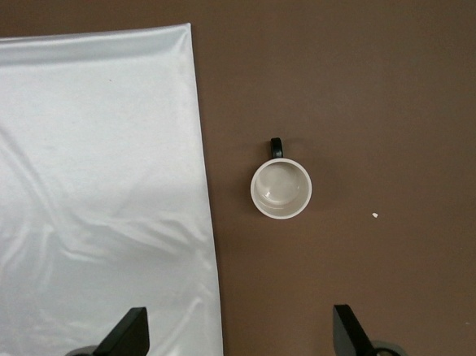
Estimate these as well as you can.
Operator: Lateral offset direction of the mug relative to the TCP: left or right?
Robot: right
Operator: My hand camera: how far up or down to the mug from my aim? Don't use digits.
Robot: four centimetres up
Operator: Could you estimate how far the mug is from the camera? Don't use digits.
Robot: fifty-seven centimetres
